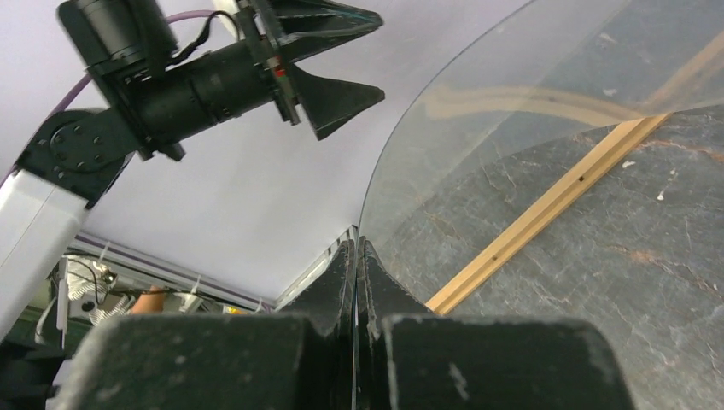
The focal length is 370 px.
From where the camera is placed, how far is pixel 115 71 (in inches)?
10.98

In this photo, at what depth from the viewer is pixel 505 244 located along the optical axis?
16.16 inches

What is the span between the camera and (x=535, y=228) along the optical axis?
40.0 cm

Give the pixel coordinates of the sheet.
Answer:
(529, 111)

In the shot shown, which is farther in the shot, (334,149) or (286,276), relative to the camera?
(286,276)

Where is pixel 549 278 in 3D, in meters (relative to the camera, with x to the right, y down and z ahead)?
(0.188, 0.071, 0.364)

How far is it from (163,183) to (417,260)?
434mm

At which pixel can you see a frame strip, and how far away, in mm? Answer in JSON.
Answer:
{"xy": [546, 205], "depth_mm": 393}

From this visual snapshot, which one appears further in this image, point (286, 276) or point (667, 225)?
point (286, 276)

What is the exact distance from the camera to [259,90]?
310mm

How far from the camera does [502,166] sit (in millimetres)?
480

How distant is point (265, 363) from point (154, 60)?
0.32m

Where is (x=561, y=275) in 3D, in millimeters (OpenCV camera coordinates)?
(195, 67, 356)

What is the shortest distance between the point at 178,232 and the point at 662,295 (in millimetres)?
697

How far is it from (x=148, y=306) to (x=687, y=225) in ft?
2.75

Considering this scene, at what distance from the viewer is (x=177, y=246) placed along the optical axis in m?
0.70

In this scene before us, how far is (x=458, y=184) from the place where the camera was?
532 mm

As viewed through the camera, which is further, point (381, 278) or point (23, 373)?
point (23, 373)

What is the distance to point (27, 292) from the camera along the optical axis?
0.978 ft
